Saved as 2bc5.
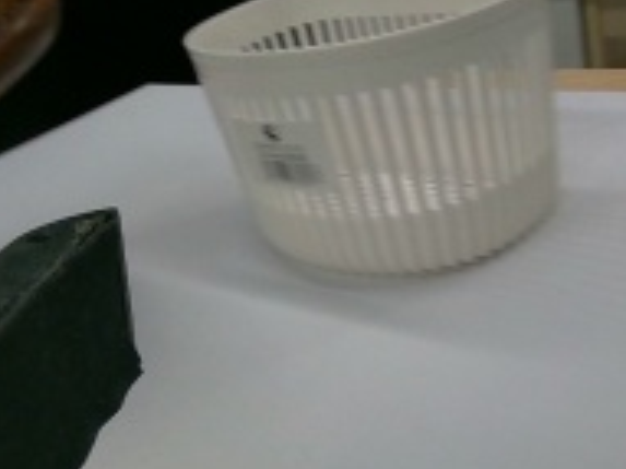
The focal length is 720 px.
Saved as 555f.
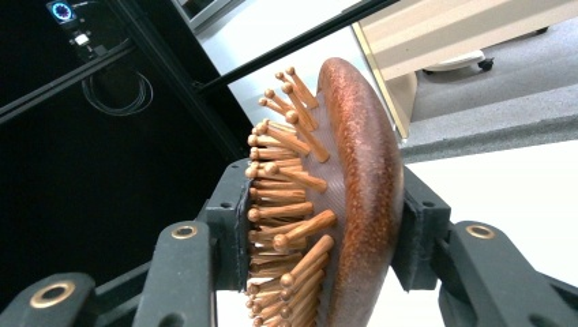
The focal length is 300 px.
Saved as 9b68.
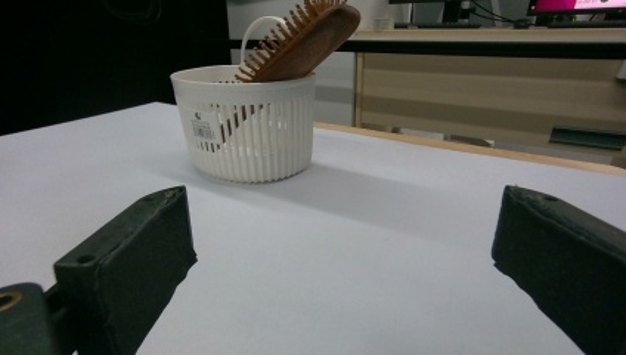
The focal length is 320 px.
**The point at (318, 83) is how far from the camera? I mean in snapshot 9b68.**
The point at (318, 83) sits about 157.4 centimeters away.

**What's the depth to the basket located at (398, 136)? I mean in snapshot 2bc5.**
25.3 centimeters, roughly.

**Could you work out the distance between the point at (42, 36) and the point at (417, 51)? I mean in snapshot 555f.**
Best guess: 142.1 centimeters.

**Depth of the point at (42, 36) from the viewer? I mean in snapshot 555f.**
Roughly 107.7 centimeters from the viewpoint.

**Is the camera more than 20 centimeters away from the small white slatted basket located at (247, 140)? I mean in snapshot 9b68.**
yes

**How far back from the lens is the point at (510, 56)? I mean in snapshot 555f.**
Depth: 149.8 centimeters.

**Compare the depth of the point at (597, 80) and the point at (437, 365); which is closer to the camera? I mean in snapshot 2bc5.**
The point at (437, 365) is closer.

